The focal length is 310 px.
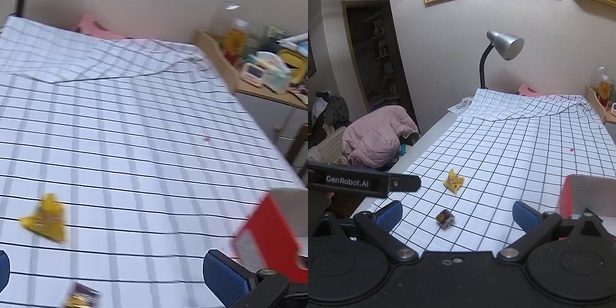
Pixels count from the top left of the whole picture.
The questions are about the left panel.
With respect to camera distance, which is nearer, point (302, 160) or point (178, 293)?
point (178, 293)

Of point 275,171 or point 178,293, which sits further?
point 275,171

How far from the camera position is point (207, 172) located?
0.57m

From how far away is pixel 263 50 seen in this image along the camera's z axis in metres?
1.14

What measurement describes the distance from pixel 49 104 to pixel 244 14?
36.32 inches

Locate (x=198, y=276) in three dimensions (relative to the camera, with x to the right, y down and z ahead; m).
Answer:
(0.061, 0.156, 0.379)

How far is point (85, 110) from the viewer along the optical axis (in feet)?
2.00

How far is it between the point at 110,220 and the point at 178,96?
0.47 meters

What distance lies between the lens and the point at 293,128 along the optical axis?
3.657ft

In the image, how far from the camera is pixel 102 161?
19.60 inches

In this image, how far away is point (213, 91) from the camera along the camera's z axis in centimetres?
87.8

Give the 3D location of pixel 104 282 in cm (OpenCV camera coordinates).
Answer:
(-5.4, 14.6, 33.0)

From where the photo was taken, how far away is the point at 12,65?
0.66 metres

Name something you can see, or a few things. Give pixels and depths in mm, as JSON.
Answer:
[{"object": "desk", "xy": [110, 134], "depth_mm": 564}, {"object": "dark wrapped candy", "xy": [80, 302], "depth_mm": 277}, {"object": "yellow wrapped snack", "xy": [45, 220], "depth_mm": 340}]

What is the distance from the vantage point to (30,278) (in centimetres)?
30.2

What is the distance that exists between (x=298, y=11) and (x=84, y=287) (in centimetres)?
137.7

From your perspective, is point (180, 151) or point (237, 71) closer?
point (180, 151)

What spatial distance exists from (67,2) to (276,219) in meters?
0.92
